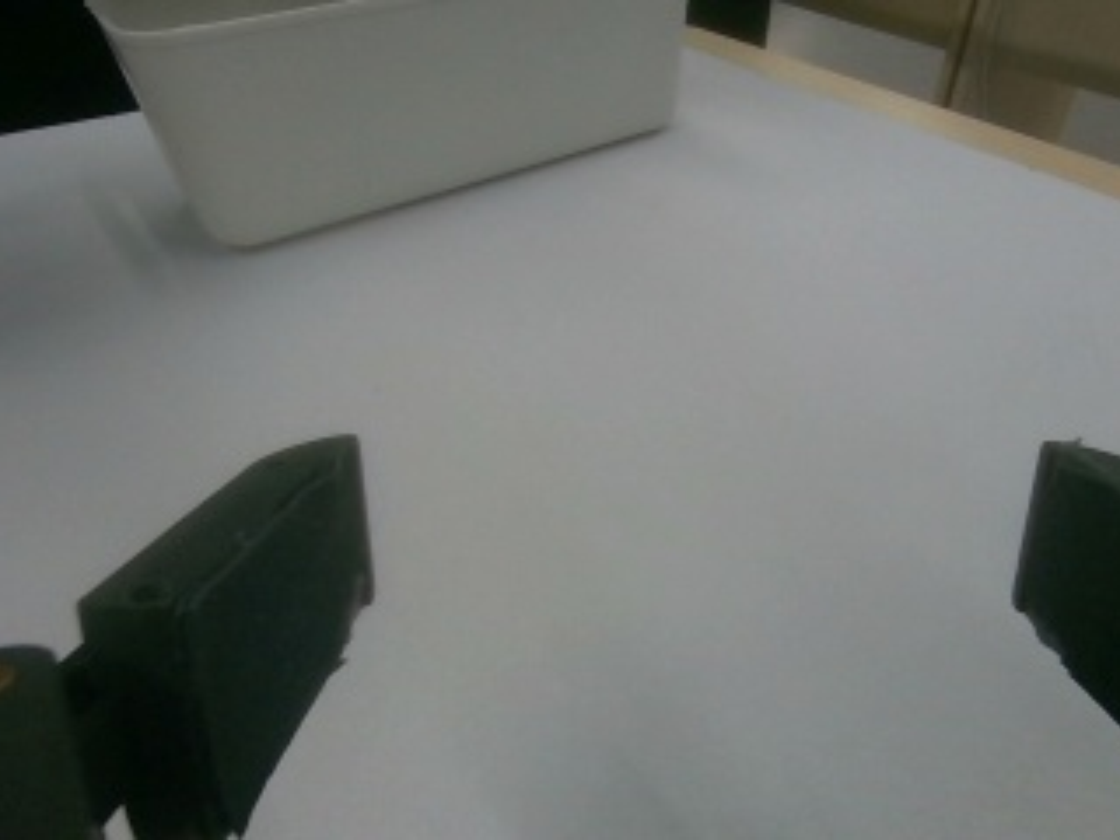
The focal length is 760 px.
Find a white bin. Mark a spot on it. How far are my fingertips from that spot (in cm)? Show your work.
Where the fingertips would meet: pixel (681, 464), depth ≈ 11.2 cm
White bin: pixel (330, 106), depth ≈ 32.2 cm
Ahead = object depth − fingertip depth = 32.2 − 11.2 = 21.0 cm
Right of the fingertips ≈ -13.2 cm
Down from the fingertips ≈ -13.9 cm
Straight-line distance = √(ahead² + right² + down²) = √(21.0² + (-13.2)² + (-13.9)²) = 28.4 cm
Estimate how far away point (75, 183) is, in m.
0.390
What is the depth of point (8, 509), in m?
0.230
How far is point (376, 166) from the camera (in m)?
0.347
